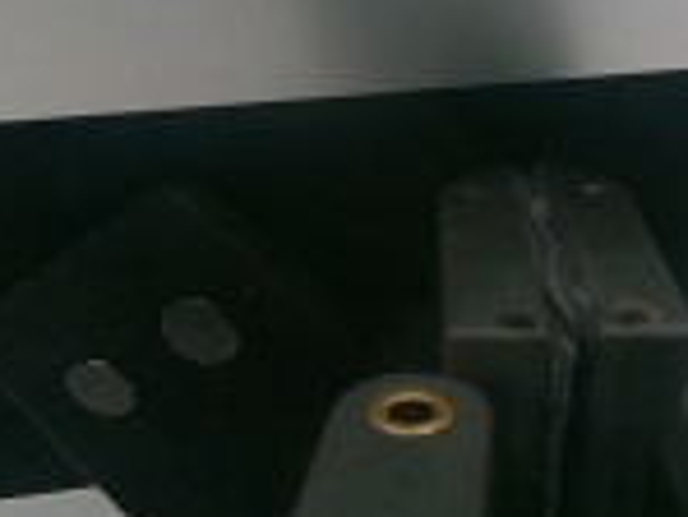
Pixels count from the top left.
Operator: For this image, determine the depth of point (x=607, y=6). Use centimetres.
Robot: 9.9 centimetres
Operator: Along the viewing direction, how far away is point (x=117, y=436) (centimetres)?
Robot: 11.8 centimetres
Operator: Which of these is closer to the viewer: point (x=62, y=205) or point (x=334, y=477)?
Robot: point (x=334, y=477)
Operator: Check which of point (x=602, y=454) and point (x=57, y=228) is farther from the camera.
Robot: point (x=57, y=228)
